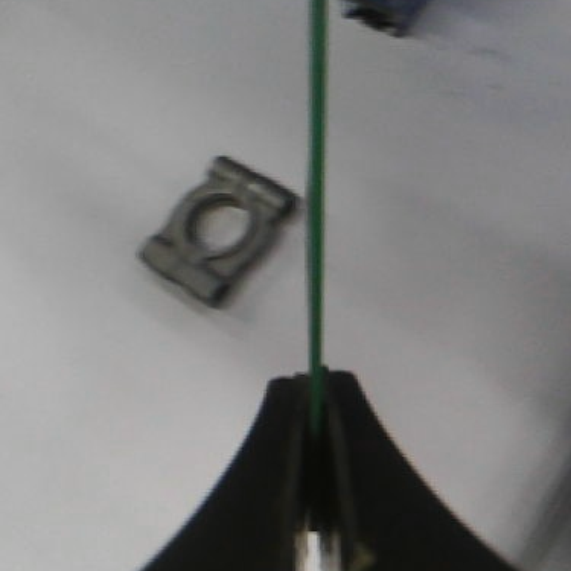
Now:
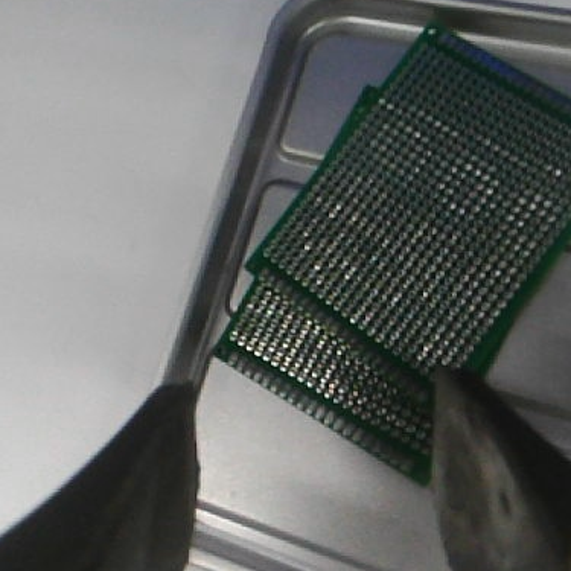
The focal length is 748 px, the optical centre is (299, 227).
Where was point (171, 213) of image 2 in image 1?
[560, 383]
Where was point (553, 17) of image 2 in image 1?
out of view
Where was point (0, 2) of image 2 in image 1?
[435, 161]
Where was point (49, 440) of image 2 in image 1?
hidden
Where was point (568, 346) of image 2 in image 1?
out of view
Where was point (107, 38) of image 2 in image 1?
[524, 219]
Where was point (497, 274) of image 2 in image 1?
out of view
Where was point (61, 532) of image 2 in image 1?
on the gripper
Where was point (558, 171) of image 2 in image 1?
out of view
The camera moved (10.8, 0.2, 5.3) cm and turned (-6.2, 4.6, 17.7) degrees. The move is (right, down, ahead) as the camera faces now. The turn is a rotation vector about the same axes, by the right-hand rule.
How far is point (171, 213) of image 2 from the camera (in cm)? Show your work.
In image 1: (560, 383)
Lens distortion: small
Corrected for the turn = (560, 383) rotated by (6.2, -4.6, -17.7) degrees = (514, 224)
Disparity in x = 514 − 171 = 343 px
Pixels from centre = 514 − 299 = 215 px
Depth = (focal length × move right − pixels from centre × move ahead) ÷ disparity = (748 × 10.8 − 215 × 5.3) ÷ 343 = (8078.4 − 1139.5) ÷ 343 = 6938.9 ÷ 343 = 20.2 cm
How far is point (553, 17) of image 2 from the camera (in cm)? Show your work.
In image 1: out of view, so can't triangulate
Estimated depth ≈ 18.4 cm
